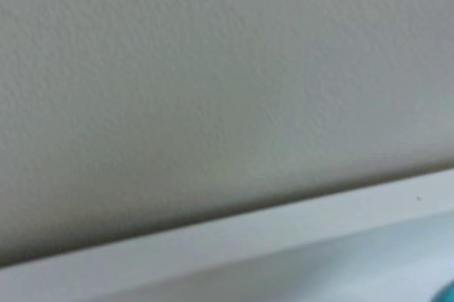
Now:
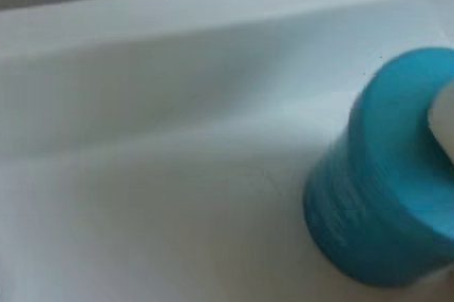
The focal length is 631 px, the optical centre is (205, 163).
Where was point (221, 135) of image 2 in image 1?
out of view
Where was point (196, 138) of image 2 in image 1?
out of view
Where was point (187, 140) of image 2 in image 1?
out of view
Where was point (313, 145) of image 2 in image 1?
out of view
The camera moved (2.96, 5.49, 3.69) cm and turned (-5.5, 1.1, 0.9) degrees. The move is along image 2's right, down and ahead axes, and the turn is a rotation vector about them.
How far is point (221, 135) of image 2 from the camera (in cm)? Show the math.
Match in image 1: out of view, so can't triangulate
Depth ≈ 27.4 cm
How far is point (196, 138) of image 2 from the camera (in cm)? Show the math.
Match in image 1: out of view, so can't triangulate
Depth ≈ 27.1 cm
